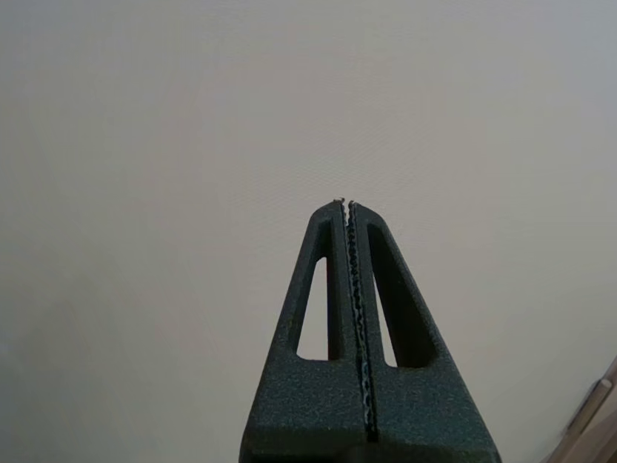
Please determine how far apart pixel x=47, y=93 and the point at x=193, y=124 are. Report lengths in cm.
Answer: 13.6 cm
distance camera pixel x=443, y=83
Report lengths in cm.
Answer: 42.2 cm
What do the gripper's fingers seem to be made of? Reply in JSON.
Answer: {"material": "plastic"}
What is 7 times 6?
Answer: Seven times six is 42.
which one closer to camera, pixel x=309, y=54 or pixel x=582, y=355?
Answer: pixel x=309, y=54
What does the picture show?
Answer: It shows a dark gripper with its two fingers together in front of a plain, pale background.
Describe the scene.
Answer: A dark, closed two-fingered gripper points toward a plain, pale surface that fills most of the view. Each finger has a long opening through it. Something brownish is partly visible in the lower right corner.
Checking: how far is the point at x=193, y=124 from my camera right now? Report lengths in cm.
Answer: 45.1 cm
